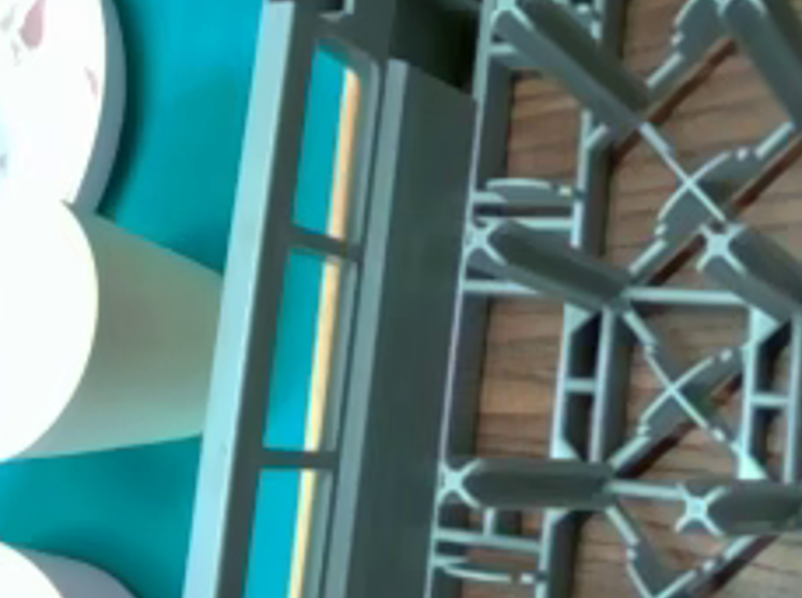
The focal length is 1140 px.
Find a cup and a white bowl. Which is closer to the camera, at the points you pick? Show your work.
Cup: pixel (54, 323), depth ≈ 29.9 cm
White bowl: pixel (68, 169), depth ≈ 41.6 cm
Comparison: 29.9 < 41.6
Closer: cup
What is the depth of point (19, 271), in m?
0.307
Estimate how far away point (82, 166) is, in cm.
40.0
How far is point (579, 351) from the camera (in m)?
0.316
